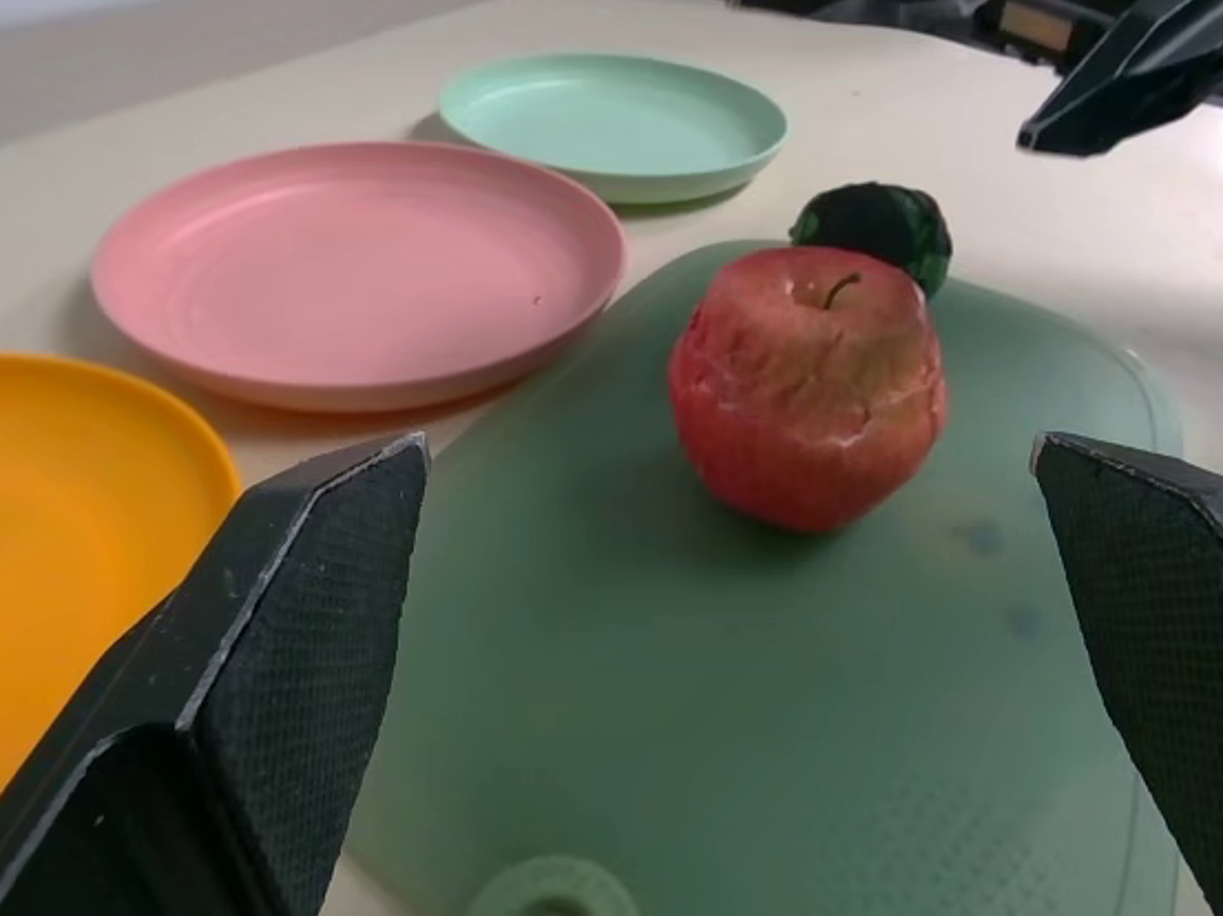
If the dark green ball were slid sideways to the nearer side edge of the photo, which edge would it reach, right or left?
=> right
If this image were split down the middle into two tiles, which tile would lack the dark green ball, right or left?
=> left
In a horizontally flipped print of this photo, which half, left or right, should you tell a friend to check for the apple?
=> left
